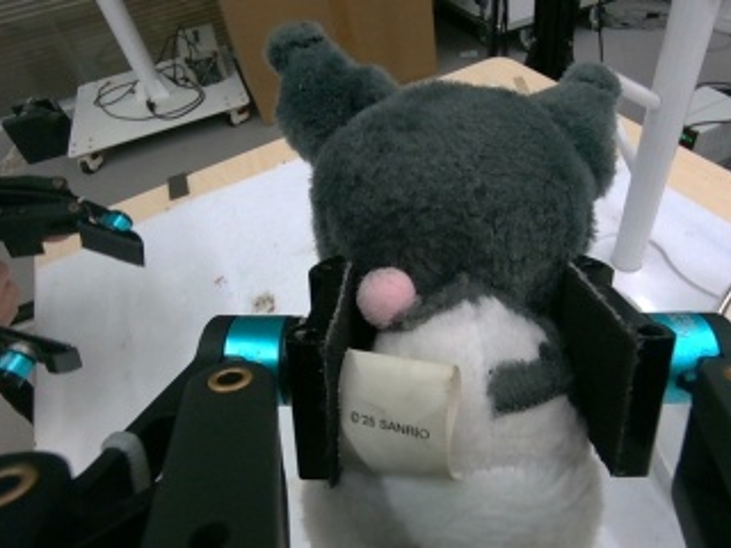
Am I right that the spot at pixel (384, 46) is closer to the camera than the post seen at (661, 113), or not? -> no
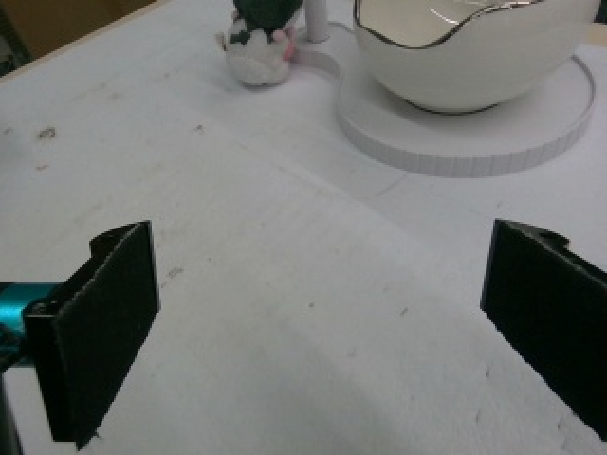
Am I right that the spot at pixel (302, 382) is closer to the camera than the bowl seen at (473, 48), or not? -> yes
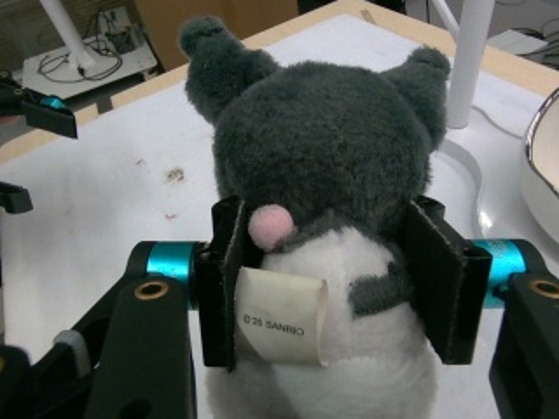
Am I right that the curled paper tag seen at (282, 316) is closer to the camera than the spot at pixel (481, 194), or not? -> yes
